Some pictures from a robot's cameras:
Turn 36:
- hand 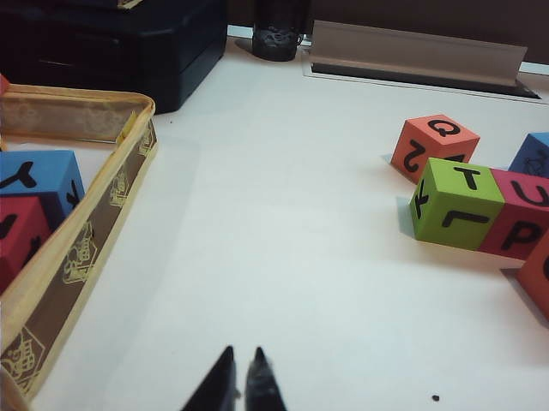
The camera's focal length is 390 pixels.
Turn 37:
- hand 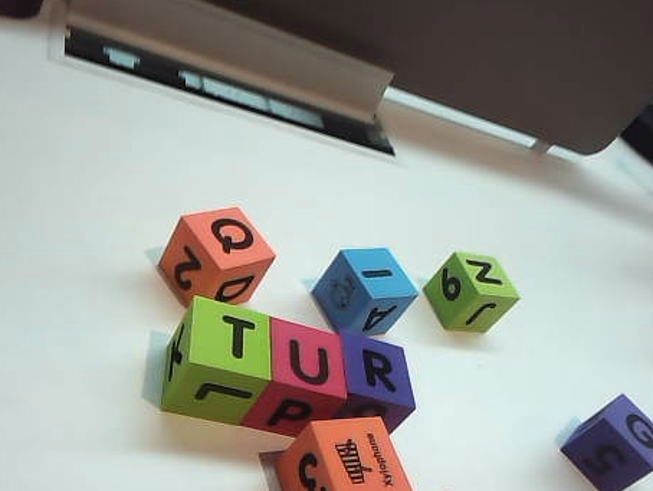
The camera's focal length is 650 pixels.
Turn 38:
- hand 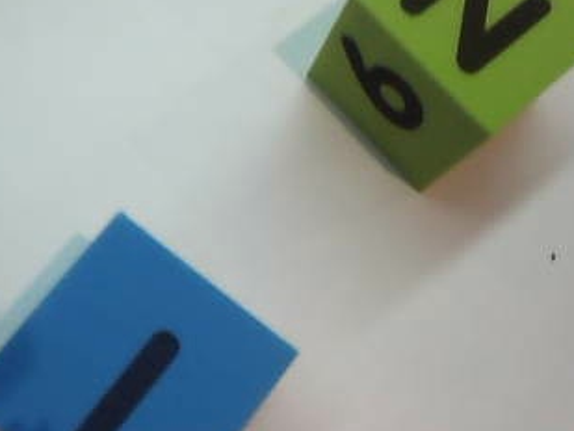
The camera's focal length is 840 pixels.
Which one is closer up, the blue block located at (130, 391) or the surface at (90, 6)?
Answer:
The blue block located at (130, 391) is the nearer one.
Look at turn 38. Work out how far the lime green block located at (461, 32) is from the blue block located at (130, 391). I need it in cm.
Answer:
The distance is about 11.5 centimeters.
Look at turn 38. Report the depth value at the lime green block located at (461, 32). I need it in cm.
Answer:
I'd say 20.8 centimeters.
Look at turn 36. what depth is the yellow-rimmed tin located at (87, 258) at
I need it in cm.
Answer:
It's roughly 24.4 centimeters from the lens.
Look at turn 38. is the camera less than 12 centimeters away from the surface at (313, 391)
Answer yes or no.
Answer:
no
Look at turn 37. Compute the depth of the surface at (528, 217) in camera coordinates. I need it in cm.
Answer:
82.1 centimeters.
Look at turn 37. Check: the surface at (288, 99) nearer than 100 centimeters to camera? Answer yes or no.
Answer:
yes
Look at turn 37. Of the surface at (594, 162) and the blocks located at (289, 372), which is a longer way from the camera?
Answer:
The surface at (594, 162), by depth.
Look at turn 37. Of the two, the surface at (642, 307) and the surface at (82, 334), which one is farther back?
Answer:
The surface at (642, 307) is farther.
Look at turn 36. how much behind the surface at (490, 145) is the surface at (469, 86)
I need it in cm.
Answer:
It's 16.3 centimeters deeper.
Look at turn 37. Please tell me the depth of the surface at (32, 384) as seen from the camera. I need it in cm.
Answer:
About 35.2 centimeters.
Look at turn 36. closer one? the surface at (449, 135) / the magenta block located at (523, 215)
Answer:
The magenta block located at (523, 215) is nearer the lens.
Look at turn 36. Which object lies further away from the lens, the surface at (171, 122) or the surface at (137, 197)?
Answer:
The farther one is the surface at (171, 122).
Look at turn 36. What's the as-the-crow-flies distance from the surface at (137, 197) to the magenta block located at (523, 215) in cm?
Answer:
Approximately 29.9 centimeters.
